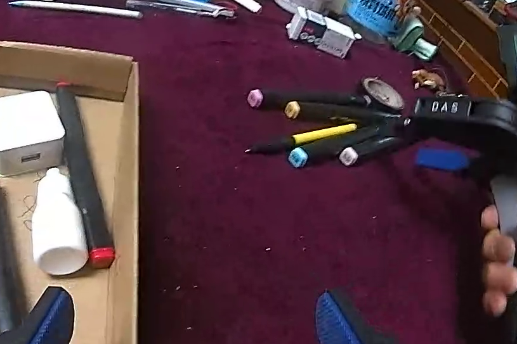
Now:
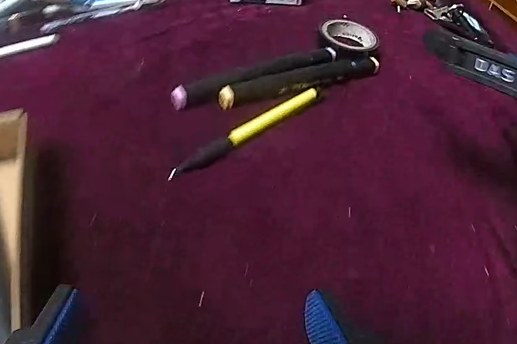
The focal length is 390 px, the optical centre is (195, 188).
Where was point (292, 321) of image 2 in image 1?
[334, 284]
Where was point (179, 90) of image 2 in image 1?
[257, 92]
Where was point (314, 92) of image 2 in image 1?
[355, 126]
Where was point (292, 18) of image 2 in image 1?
[336, 66]
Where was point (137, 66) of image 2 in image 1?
[215, 62]
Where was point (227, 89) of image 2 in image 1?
[295, 103]
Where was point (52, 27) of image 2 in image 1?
[136, 5]
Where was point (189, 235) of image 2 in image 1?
[259, 201]
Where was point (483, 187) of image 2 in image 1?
[467, 232]
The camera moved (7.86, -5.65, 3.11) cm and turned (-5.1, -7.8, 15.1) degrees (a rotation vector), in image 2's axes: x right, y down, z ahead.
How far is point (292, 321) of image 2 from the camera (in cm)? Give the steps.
Match in image 1: (334, 284)
Lens distortion: too large to triangulate
Depth ≈ 18.8 cm
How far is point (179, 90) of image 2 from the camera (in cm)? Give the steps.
Match in image 1: (257, 92)
Lens distortion: small
Corrected for the turn = (257, 92) rotated by (5.1, 7.8, -15.1) degrees = (281, 30)
Shift in x = 281 - 179 = 102 px
Pixels from centre = 281 - 195 = 86 px
Depth = (focal length × move right - pixels from centre × move ahead) / shift = (390 × 7.86 - 86 × 3.11) / 102 = (3065.4 - 267.46) / 102 = 2797.94 / 102 = 27.4 cm
